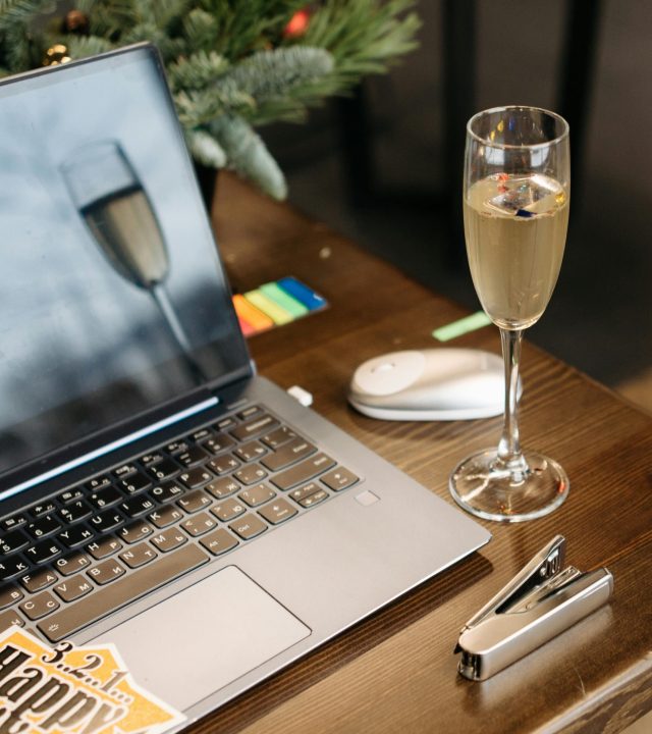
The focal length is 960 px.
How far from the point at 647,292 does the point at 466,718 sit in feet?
5.57

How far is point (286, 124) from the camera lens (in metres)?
2.60

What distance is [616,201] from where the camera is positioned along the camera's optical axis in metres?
2.23

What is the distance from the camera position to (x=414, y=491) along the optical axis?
2.05ft

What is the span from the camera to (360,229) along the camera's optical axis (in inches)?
96.3

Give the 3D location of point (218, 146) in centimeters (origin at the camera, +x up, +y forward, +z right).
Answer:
(19, 83, -9)

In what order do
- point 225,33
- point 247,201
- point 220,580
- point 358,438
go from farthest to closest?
1. point 247,201
2. point 225,33
3. point 358,438
4. point 220,580

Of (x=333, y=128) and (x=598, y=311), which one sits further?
(x=333, y=128)

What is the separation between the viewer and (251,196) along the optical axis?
1.08 meters

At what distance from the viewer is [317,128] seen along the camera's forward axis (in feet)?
8.72

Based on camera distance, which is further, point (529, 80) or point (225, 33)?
point (529, 80)

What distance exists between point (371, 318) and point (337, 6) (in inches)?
11.6

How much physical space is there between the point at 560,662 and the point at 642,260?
5.67ft

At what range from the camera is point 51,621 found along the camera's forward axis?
551 millimetres

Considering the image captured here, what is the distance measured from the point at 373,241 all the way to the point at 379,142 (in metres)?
0.39

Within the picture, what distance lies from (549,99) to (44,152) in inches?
75.3

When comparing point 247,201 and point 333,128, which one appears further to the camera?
point 333,128

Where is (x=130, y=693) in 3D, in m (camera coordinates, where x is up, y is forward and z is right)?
(-0.17, 0.51, -0.10)

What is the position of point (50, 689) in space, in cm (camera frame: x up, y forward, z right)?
(-17, 51, -15)

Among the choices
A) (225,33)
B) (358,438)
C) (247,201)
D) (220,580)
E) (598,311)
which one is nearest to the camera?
(220,580)

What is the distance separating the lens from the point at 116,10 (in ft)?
2.71

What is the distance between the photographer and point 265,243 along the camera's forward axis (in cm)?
99

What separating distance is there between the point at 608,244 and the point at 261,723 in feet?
6.06
